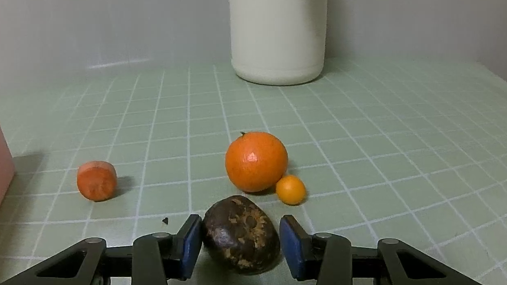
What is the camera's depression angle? 32°
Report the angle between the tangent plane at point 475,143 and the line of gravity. 90°
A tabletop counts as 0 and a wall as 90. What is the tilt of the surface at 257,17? 90°
